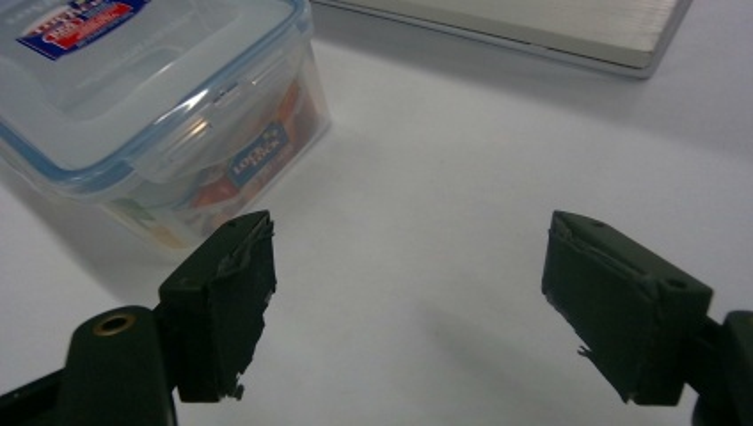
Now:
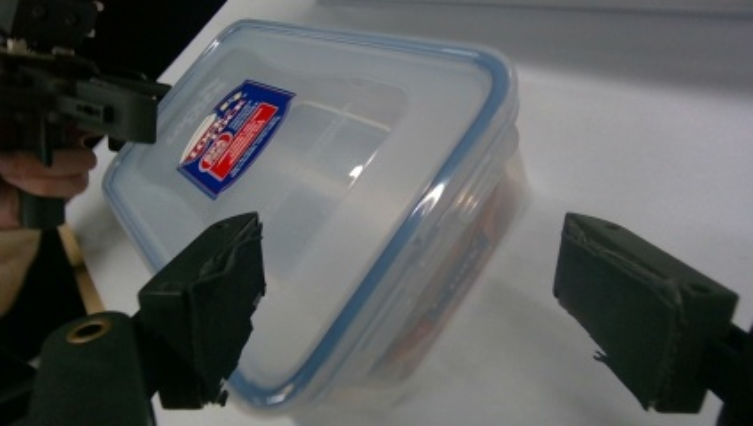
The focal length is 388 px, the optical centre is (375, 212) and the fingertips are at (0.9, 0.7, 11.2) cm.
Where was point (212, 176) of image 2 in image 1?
[56, 45]
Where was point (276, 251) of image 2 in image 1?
[97, 100]
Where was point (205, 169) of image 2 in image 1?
[49, 41]
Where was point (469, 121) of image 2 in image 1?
[273, 24]
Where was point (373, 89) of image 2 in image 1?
[213, 3]
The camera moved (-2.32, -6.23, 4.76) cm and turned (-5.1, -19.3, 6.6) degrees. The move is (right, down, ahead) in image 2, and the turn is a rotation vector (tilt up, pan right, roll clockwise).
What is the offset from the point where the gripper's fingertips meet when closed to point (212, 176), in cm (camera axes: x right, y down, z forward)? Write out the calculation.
In image 1: (56, 45)
Lens distortion: small
With the camera's turn undone = (56, 45) rotated by (5.1, 19.3, -6.6) degrees = (211, 64)
Disparity in y = 64 - 176 = -112 px
Pixels from centre = 64 - 212 = -148 px
Depth = (focal length · move down - pixels from centre · move ahead) / disparity = (388 · (-6.23) - (-148) · 4.76) / (-112) = (-2417.24 - (-704.48)) / (-112) = -1712.76 / (-112) = 15.3 cm
Right of the camera = (x - centre x) · depth / focal length = (212 - 375) · 15.3 / 388 = -6.4 cm
Down from the camera = (y - centre y) · depth / focal length = (176 - 212) · 15.3 / 388 = -1.4 cm
Offset = (right, down, depth) - fingertips = (-6.4, -1.4, 15.3) - (0.9, 0.7, 11.2) = (-7.3, -2.1, 4.1) cm
Between the fingers? no
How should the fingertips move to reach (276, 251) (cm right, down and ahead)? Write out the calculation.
In image 1: (97, 100)
Lens distortion: small
With the camera's turn undone = (97, 100) rotated by (5.1, 19.3, -6.6) degrees = (247, 104)
Disparity in y = 104 - 251 = -147 px
Pixels from centre = 104 - 212 = -108 px
Depth = (focal length · move down - pixels from centre · move ahead) / disparity = (388 · (-6.23) - (-108) · 4.76) / (-147) = (-2417.24 - (-514.08)) / (-147) = -1903.16 / (-147) = 12.9 cm
Right of the camera = (x - centre x) · depth / focal length = (276 - 375) · 12.9 / 388 = -3.3 cm
Down from the camera = (y - centre y) · depth / focal length = (251 - 212) · 12.9 / 388 = 1.3 cm
Offset = (right, down, depth) - fingertips = (-3.3, 1.3, 12.9) - (0.9, 0.7, 11.2) = (-4.2, 0.6, 1.7) cm
Between the fingers? maybe
